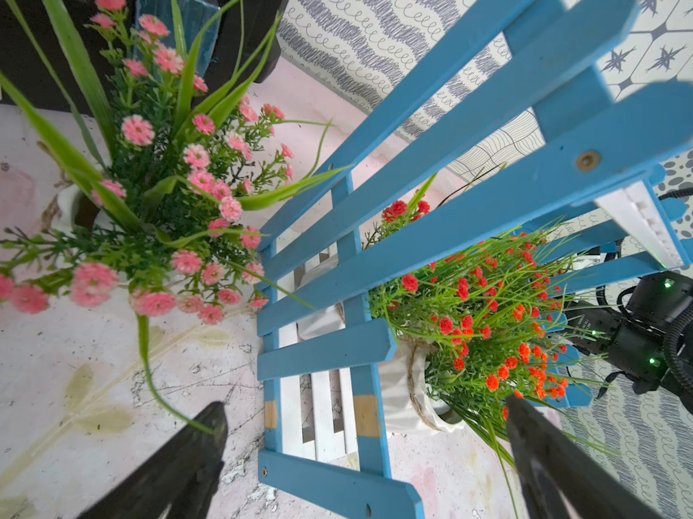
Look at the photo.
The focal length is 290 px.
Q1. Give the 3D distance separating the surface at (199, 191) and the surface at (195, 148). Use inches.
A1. 0.7 in

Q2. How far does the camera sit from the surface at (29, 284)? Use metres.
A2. 0.101 m

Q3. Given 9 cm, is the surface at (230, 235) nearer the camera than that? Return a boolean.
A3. false

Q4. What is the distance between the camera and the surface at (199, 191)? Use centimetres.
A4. 12.9 cm

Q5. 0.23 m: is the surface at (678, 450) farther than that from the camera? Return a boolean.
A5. true

